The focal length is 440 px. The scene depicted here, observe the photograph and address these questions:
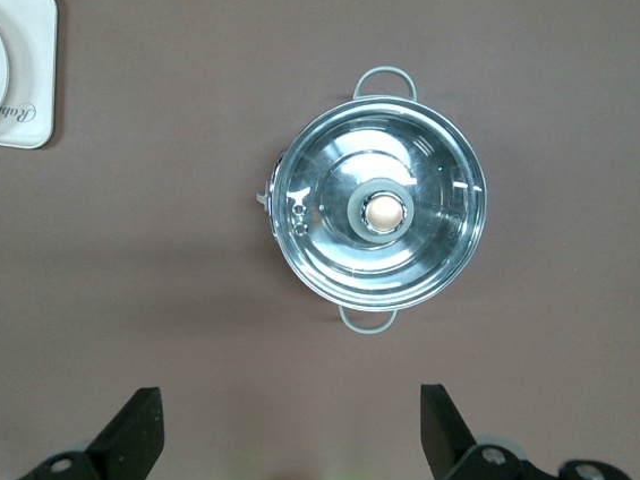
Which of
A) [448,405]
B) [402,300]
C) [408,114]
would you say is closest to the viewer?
[448,405]

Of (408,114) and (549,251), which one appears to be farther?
(549,251)

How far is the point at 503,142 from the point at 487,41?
137 millimetres

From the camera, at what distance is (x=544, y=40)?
582mm

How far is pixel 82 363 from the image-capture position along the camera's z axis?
2.191ft

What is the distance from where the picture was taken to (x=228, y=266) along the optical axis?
640 mm

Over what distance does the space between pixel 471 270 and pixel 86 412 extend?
2.058ft

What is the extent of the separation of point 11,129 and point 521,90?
2.321 ft

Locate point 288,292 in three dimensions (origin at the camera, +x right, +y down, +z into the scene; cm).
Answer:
(-4.6, 7.7, 64.5)

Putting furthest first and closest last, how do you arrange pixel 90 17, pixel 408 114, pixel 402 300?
pixel 90 17 > pixel 402 300 > pixel 408 114

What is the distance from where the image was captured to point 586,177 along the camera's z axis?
0.611 metres

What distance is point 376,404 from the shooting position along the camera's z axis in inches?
26.47

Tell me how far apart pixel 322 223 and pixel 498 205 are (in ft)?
0.846

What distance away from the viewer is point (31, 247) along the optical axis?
63.9 cm

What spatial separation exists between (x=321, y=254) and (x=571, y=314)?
39.2 cm

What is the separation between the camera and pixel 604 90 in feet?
1.939

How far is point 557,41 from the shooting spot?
58.2 cm

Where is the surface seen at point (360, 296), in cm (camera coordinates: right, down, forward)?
(4.8, 6.6, 52.0)

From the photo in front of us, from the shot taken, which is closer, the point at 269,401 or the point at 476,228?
the point at 476,228

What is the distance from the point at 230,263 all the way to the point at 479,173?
1.182 feet

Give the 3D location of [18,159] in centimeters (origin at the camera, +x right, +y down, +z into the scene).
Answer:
(-42.9, -11.5, 61.7)

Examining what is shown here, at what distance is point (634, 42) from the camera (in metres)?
0.580

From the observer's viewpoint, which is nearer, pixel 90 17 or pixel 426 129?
pixel 426 129
